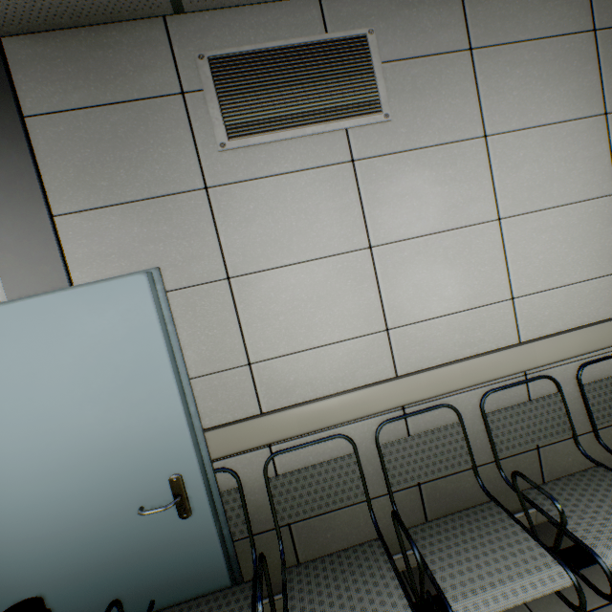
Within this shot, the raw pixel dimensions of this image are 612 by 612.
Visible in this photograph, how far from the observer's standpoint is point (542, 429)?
72.3 inches

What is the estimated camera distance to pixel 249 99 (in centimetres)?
160

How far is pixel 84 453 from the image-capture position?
4.77 ft

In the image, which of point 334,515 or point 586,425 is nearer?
point 334,515

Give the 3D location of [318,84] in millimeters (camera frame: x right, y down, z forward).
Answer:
(69, -1188, 1643)

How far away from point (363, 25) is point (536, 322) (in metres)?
2.00

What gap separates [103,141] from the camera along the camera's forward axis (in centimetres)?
155

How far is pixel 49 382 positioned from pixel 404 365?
1.82 metres

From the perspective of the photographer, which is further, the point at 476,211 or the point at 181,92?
the point at 476,211

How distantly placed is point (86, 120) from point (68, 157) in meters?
0.20

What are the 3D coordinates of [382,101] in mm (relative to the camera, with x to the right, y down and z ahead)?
(419, -1127, 1688)

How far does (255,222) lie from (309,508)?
5.23 ft

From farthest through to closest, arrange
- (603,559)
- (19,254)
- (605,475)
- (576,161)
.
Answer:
(576,161) → (605,475) → (19,254) → (603,559)

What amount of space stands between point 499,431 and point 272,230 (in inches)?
69.7

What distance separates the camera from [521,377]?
1.91 metres

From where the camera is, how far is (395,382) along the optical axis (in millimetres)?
1764

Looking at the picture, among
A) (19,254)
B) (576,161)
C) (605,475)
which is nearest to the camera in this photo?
(19,254)

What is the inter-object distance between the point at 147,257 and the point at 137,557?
1.49 meters

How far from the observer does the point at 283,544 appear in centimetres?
179

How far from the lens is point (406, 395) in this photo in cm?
178

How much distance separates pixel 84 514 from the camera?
148cm

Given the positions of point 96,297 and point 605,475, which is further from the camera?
point 605,475

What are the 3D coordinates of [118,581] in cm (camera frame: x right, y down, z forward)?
(-93, 136, 151)
